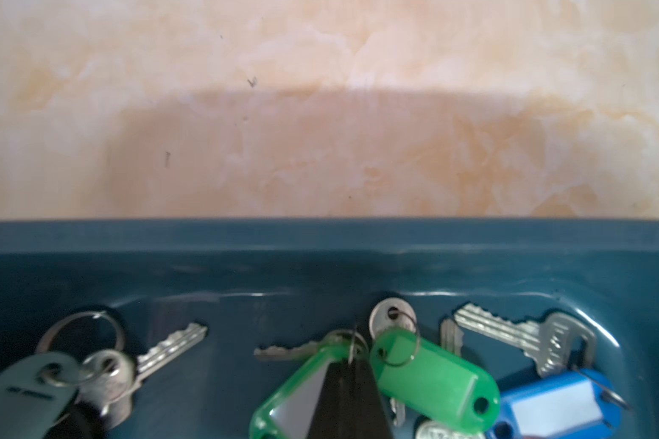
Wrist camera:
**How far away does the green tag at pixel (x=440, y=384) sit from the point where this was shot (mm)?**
101 millimetres

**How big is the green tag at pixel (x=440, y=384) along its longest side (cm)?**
4.9 centimetres

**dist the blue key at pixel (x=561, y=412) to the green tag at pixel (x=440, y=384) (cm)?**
4.5 centimetres

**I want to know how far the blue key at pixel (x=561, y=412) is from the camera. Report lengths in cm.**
10.2 centimetres

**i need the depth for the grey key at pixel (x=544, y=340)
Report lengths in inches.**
4.3 inches

